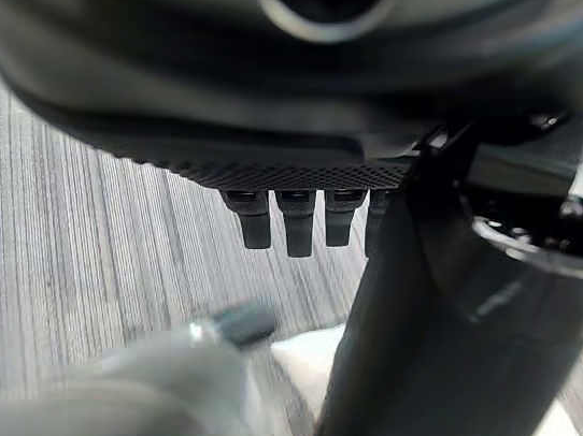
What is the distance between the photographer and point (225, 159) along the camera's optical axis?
2.99 inches

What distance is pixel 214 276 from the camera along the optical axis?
539 millimetres

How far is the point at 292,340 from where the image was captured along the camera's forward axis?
20.16 inches

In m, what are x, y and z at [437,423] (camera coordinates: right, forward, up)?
(0.029, 0.062, -0.041)

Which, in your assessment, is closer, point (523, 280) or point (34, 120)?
point (523, 280)

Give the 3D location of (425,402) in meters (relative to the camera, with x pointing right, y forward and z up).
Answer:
(0.026, 0.061, -0.036)

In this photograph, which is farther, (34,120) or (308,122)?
(34,120)

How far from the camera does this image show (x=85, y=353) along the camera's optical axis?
0.49 meters

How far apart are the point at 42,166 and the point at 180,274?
27.5 centimetres

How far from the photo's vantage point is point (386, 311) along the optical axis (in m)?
0.06

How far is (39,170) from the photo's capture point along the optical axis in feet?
1.82

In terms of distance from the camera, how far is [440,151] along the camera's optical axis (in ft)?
0.19

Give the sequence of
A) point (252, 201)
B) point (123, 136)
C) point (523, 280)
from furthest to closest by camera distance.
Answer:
point (252, 201) → point (123, 136) → point (523, 280)

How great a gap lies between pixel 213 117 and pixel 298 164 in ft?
0.07

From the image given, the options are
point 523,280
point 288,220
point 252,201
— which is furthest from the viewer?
point 288,220

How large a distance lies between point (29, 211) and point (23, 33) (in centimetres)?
59.9

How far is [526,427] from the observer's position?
60mm

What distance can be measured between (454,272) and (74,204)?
0.61 metres

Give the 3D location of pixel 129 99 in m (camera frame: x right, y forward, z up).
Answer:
(-0.029, 0.063, 0.022)

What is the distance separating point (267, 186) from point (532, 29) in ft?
0.21

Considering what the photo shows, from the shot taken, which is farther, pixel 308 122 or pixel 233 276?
pixel 233 276

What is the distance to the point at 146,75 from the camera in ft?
0.19

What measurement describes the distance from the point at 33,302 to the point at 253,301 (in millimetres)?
307
